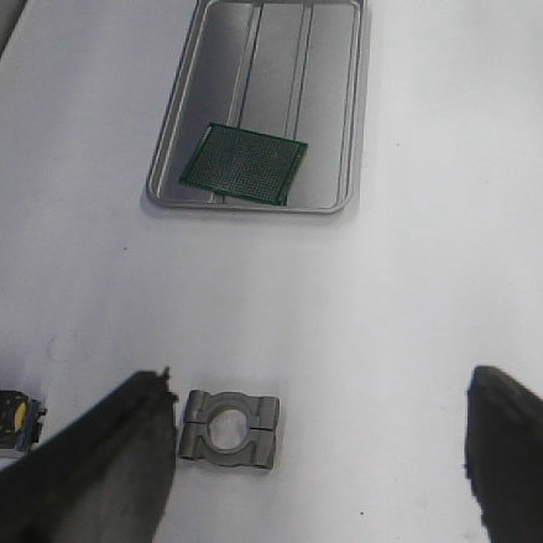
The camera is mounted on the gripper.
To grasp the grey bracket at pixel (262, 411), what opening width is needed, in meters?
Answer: roughly 0.051 meters
